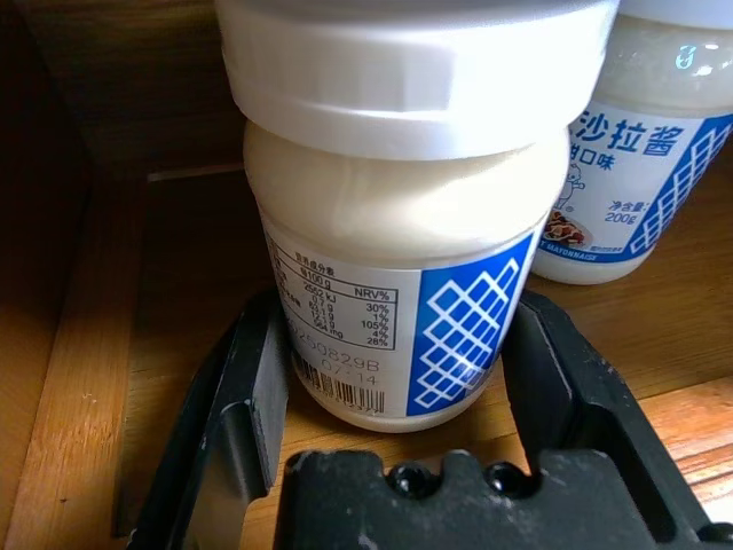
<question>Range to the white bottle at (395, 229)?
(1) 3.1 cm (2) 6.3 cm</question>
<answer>2</answer>
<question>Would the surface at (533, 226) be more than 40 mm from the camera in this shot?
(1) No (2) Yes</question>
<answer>2</answer>
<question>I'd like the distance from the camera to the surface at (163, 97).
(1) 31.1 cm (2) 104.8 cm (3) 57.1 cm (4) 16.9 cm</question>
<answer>4</answer>
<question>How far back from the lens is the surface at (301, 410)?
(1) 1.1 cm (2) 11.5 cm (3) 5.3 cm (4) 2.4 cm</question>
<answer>2</answer>
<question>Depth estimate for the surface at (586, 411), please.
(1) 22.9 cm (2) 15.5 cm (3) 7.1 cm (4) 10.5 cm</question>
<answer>3</answer>
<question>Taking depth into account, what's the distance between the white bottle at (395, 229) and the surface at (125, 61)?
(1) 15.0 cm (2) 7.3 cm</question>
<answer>1</answer>
